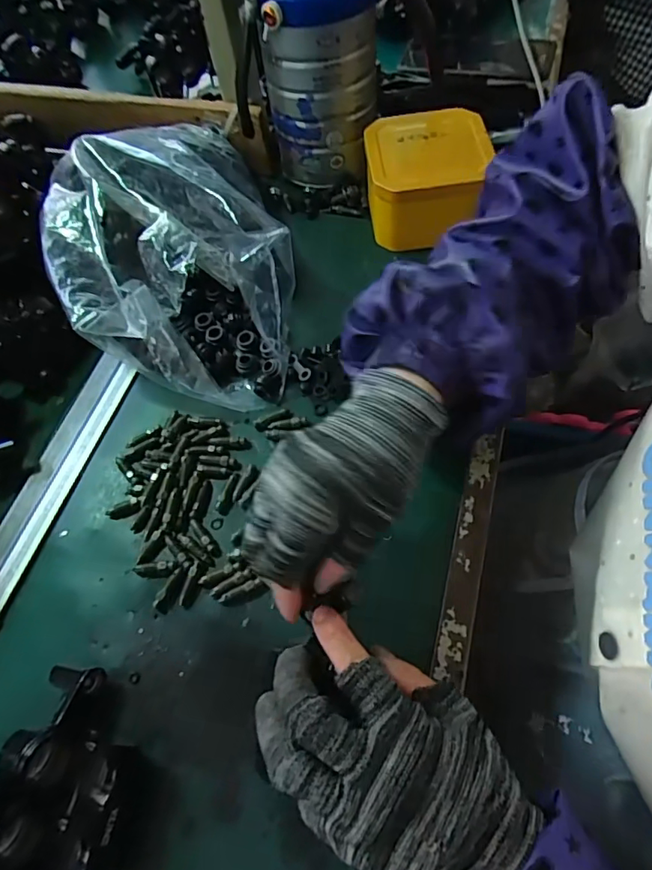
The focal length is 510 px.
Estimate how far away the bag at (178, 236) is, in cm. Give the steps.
Edge pixels: (192, 123), (192, 397)
Real size ≈ 22.2 cm
Size in the image = 397 - 123 = 274 px
Distance = focal length · real size / size in the image = 510 · 22.2 / 274 = 41.3 cm
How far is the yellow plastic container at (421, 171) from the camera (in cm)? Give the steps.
Edge pixels: (428, 111), (428, 248)
Real size ≈ 11.9 cm
Size in the image = 248 - 111 = 137 px
Distance = focal length · real size / size in the image = 510 · 11.9 / 137 = 44.3 cm
